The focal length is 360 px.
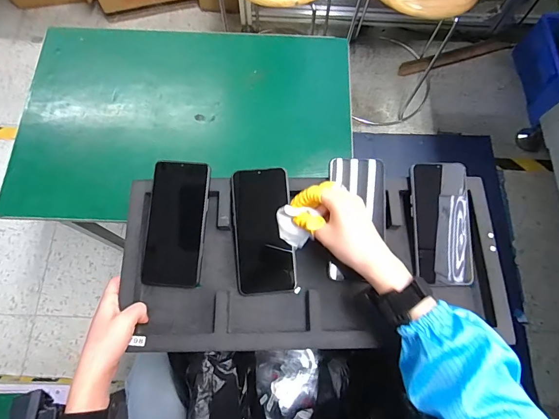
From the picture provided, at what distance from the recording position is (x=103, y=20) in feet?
4.44

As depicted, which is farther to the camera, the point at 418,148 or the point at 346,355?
the point at 418,148

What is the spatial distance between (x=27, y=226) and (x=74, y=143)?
24.83 inches

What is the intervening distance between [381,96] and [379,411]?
3.512 ft

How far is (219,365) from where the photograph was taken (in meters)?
0.47

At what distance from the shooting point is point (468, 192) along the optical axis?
1.641 ft

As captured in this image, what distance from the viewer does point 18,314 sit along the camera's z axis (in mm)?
1019

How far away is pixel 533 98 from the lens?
4.243 feet

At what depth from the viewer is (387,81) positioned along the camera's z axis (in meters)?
1.33

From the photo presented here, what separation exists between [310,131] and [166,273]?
43.0 centimetres

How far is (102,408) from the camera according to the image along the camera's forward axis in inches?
15.53

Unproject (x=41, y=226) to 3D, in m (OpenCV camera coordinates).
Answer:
(-0.722, 0.050, 1.093)

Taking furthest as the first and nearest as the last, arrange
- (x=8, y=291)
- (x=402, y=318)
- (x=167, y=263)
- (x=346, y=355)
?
1. (x=8, y=291)
2. (x=346, y=355)
3. (x=167, y=263)
4. (x=402, y=318)

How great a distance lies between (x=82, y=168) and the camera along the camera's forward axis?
634 millimetres

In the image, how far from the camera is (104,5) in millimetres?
1266

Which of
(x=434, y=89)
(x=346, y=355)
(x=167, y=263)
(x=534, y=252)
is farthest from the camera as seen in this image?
(x=434, y=89)

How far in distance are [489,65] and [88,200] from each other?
1456 millimetres

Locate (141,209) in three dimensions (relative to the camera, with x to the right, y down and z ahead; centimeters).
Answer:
(-18.4, 0.0, 48.0)

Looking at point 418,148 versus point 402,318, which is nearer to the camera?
point 402,318

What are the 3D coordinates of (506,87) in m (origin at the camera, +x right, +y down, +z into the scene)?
(0.849, -0.456, 1.349)

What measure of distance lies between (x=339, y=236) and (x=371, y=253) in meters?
0.04

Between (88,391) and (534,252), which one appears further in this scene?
(534,252)

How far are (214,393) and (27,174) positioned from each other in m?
0.49
